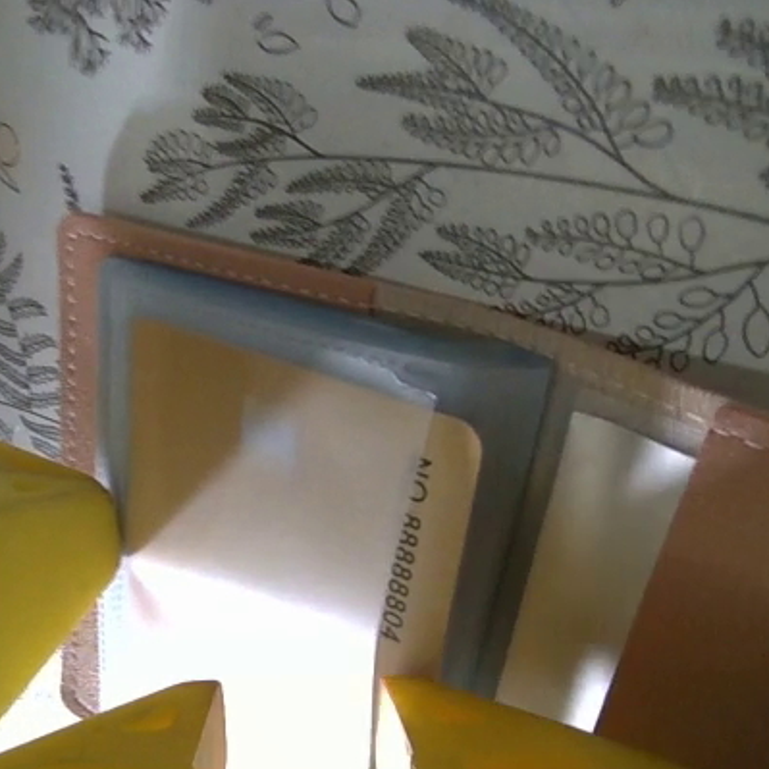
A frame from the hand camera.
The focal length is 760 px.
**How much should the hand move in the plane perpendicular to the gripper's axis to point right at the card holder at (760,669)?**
1.9 in to the right and 0.6 in up to line up with the card holder at (760,669).

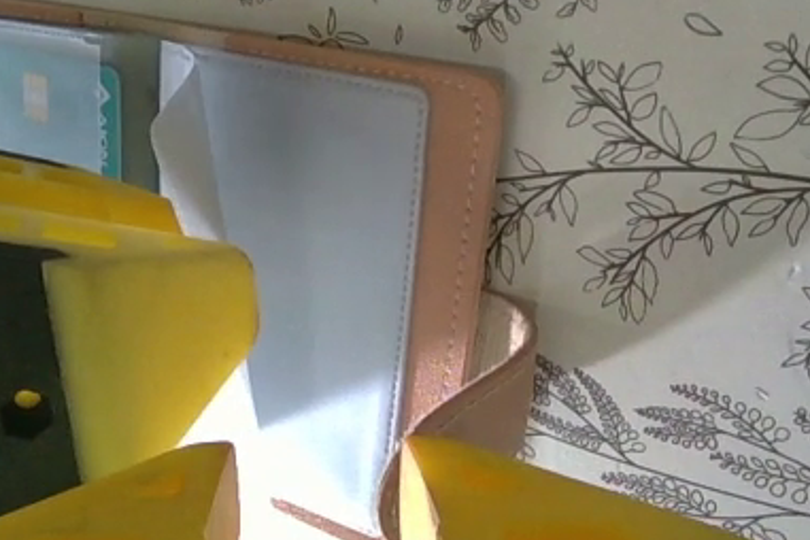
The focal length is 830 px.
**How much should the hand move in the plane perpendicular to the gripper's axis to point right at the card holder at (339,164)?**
0.2 in to the right and 0.2 in up to line up with the card holder at (339,164).

